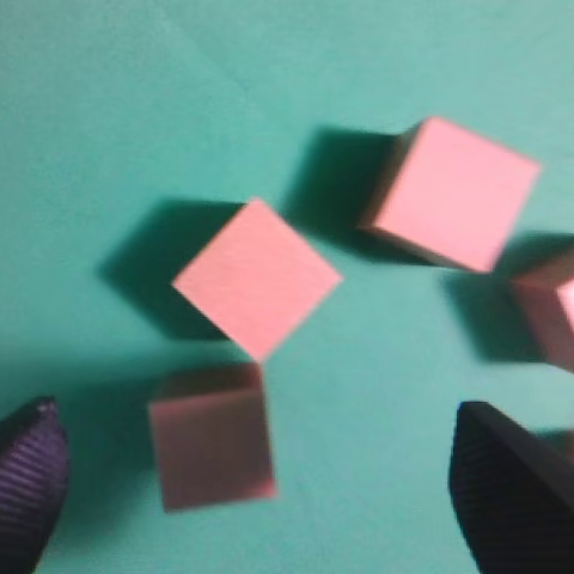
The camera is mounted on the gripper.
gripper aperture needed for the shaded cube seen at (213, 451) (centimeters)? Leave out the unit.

2.9

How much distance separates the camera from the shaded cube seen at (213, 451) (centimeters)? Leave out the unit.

14.7

